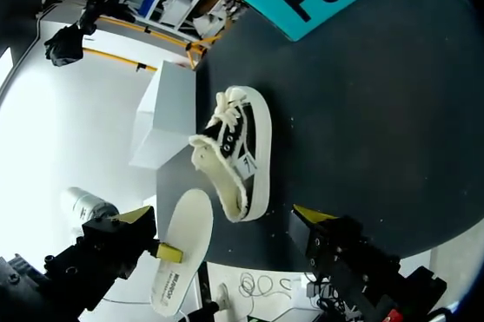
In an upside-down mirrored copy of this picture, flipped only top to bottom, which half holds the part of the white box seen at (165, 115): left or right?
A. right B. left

B. left

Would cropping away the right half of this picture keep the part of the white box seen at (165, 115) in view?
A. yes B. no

A. yes

